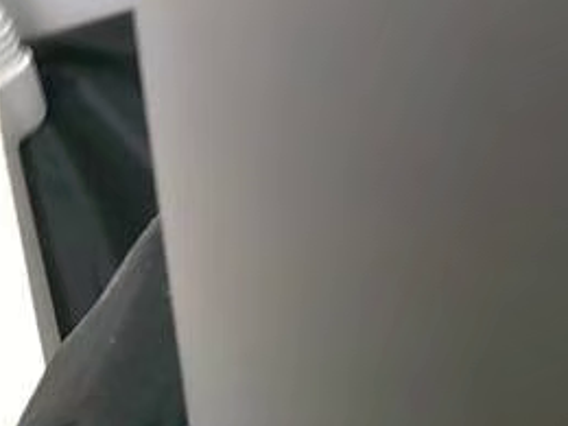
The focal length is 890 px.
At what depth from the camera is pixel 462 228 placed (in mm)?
48

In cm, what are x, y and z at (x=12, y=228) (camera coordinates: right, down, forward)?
(-13.0, 0.6, 44.5)

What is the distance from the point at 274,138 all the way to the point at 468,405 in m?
0.020

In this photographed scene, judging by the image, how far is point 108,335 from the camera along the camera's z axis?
6.9cm

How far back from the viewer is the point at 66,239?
0.448 metres

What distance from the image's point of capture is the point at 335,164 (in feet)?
0.161

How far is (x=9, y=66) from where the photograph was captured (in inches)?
19.09

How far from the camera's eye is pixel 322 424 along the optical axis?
0.057 meters

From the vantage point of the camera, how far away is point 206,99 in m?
0.053

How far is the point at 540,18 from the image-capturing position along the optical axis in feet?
0.138

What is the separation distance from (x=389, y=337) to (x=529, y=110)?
16 mm

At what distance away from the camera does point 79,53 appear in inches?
21.48

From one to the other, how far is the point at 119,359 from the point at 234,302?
0.044ft

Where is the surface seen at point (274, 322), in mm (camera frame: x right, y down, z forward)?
(0, 7, 56)

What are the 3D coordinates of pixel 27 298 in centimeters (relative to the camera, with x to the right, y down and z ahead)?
(-10.7, 3.4, 39.2)
